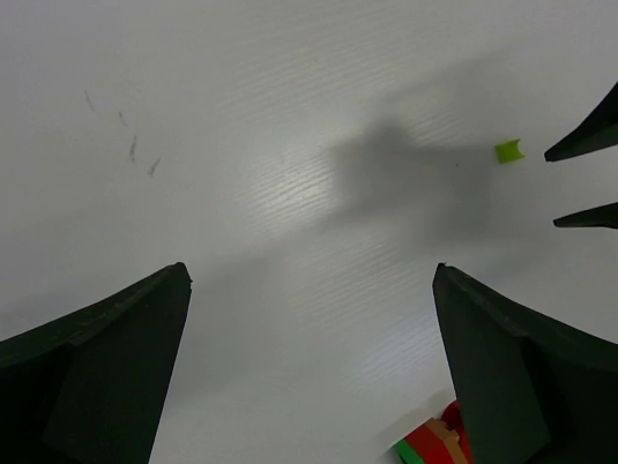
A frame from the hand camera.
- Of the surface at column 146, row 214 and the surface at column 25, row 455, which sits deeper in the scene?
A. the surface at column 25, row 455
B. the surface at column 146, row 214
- B
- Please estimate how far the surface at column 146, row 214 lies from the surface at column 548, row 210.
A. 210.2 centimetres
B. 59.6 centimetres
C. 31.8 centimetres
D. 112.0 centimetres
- C
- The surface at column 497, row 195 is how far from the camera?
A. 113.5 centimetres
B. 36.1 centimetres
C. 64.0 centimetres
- B
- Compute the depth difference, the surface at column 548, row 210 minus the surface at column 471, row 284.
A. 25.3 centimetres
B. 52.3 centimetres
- A
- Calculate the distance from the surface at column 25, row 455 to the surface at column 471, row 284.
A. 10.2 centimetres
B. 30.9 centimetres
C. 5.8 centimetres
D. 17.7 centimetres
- A
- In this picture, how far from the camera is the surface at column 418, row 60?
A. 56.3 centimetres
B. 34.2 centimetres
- B
